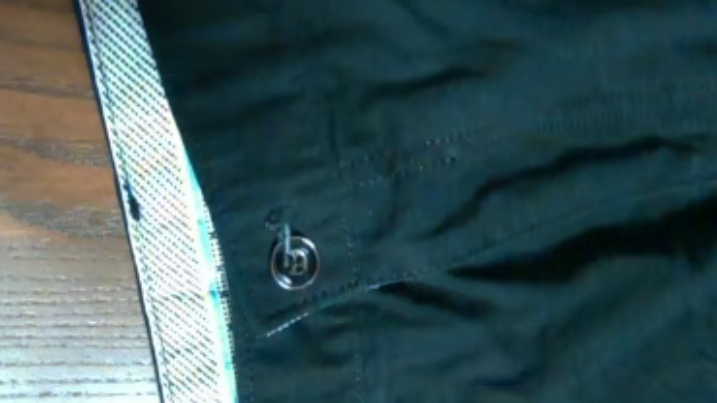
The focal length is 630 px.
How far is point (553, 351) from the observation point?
0.721 ft

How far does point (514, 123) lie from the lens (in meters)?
0.20

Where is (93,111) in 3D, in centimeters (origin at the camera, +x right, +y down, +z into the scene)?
(-7.1, -2.4, 16.4)

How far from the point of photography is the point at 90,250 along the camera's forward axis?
0.547ft

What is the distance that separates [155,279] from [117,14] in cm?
7.1

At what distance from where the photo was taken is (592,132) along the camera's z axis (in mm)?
214

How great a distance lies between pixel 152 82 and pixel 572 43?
0.427 ft

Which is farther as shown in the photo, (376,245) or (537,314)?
(537,314)

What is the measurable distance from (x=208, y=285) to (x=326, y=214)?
0.04 meters

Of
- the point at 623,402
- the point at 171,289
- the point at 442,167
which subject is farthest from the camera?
the point at 623,402

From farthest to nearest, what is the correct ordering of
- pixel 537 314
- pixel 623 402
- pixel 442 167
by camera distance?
pixel 623 402 > pixel 537 314 > pixel 442 167

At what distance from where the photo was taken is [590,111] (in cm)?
21.3

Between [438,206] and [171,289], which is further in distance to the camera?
[438,206]

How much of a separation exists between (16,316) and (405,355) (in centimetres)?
11.4

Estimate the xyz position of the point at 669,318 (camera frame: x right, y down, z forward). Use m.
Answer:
(0.112, 0.043, 0.239)

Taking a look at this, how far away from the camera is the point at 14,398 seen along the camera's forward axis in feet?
0.53

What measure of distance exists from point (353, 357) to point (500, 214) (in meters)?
0.07

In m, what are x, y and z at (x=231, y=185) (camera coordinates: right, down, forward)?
(-0.036, -0.005, 0.174)

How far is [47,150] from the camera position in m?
0.16

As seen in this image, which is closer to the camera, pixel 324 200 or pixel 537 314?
pixel 324 200

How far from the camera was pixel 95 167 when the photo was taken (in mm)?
165

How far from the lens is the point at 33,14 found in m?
0.15

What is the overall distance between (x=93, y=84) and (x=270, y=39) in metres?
0.05
